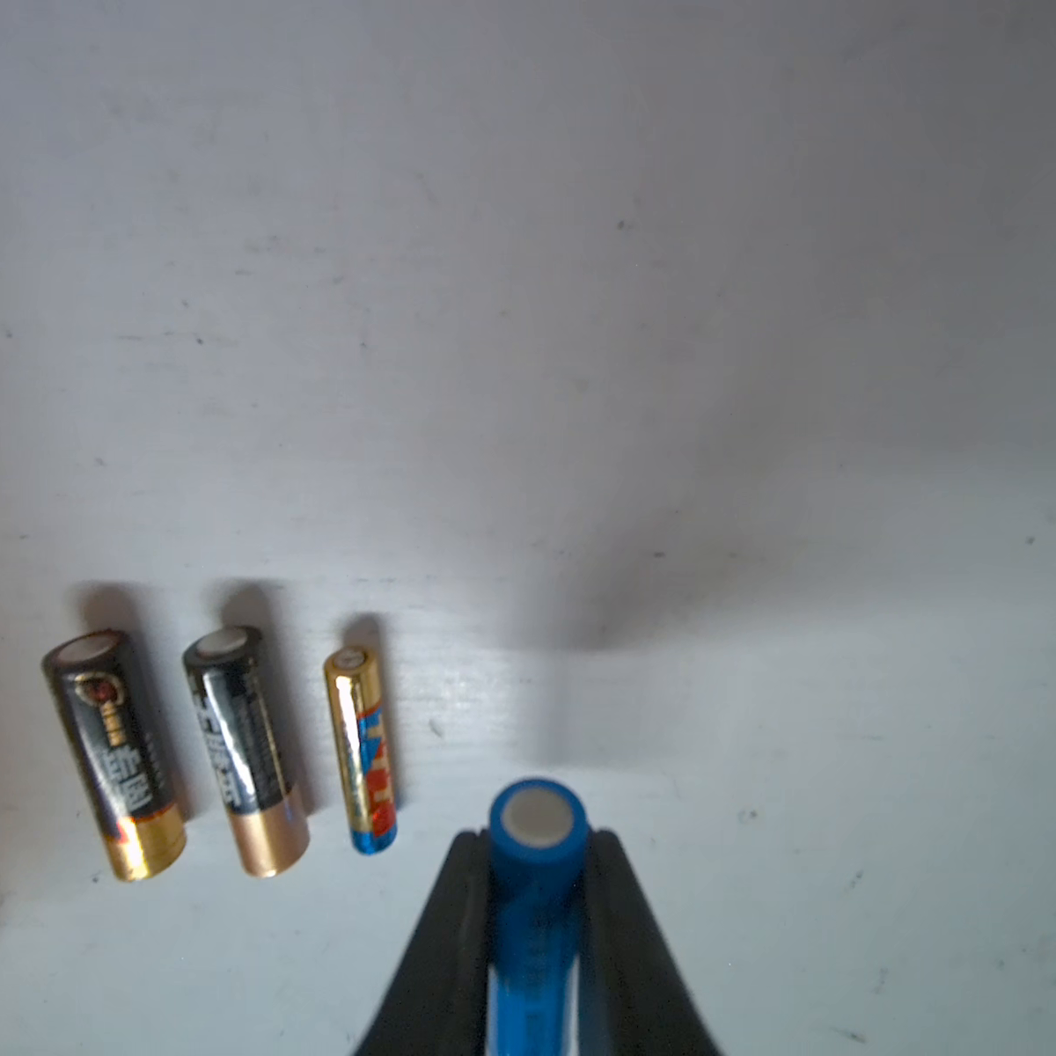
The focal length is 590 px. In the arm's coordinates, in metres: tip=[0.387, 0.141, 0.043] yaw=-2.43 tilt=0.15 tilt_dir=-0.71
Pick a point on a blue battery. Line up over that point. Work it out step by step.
Blue battery: pixel (540, 830)
Going straight down, the gripper lands at: (526, 863)
Gap right in the image ≈ 0.002 m
Gap up in the image ≈ 0.015 m
Image right, in the arm's axes = (cos(yaw), sin(yaw)) = (cos(-2.43), sin(-2.43)) = (-0.757, -0.653)
Image up, in the arm's axes = (-sin(yaw), cos(yaw)) = (0.653, -0.757)
Move = gap right * image right + gap up * image up = 0.002 * (-0.757, -0.653) + 0.015 * (0.653, -0.757) = (0.008, -0.013) m
Goal = tip + move = (0.387, 0.141) + (0.008, -0.013) = (0.395, 0.128) m
Distance to move = sqrt(0.008^2 + (-0.013)^2) = 0.015 m
Lined up already (within 0.02 m)? 0.015 < 0.02, so yes
